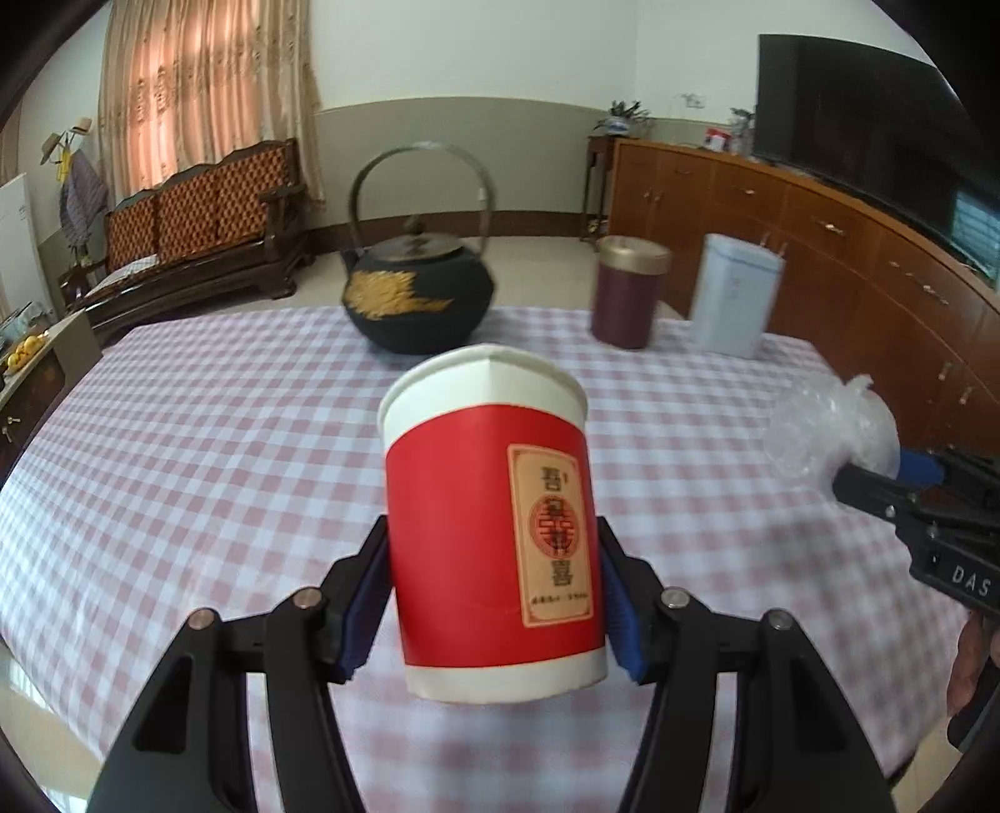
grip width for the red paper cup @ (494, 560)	5 cm
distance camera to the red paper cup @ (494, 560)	8 cm
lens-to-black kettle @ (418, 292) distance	29 cm
